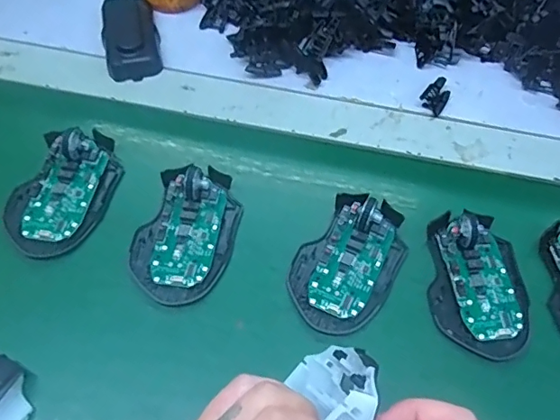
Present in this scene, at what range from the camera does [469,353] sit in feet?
1.178

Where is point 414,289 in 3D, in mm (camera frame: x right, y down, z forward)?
(103, 61, 385)

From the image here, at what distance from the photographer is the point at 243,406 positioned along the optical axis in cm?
27.1

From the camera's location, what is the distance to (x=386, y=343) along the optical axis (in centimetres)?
36.4

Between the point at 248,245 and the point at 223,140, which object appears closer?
the point at 248,245

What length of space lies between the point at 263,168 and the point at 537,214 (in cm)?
23.9

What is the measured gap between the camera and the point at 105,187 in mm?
437

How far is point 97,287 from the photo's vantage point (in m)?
0.391

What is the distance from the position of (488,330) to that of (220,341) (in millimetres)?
195

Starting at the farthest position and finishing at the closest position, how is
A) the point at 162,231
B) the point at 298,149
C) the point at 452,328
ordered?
the point at 298,149
the point at 162,231
the point at 452,328

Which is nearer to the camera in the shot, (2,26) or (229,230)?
(229,230)

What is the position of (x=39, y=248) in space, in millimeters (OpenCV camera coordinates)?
(-185, 30, 406)

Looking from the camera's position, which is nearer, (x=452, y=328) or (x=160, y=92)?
(x=452, y=328)

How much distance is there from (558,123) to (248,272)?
333mm

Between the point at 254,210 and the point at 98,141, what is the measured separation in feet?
0.494

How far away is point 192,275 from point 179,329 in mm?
40

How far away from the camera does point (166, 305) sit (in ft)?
1.255

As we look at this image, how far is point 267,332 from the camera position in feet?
1.222

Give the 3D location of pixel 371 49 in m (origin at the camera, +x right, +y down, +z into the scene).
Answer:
(0.096, -0.168, 0.524)

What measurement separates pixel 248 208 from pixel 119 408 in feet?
0.574

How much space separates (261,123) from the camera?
0.475m

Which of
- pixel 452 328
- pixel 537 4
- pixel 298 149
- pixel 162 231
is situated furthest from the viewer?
pixel 537 4

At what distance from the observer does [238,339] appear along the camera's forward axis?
0.371 meters
